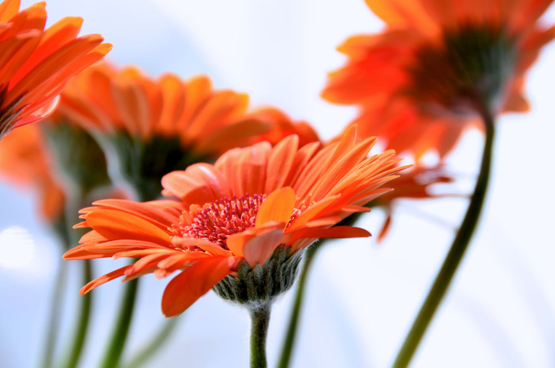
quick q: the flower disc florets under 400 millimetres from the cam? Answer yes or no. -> yes
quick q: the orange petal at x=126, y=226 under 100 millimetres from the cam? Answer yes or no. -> no
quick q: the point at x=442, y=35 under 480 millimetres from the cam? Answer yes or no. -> yes
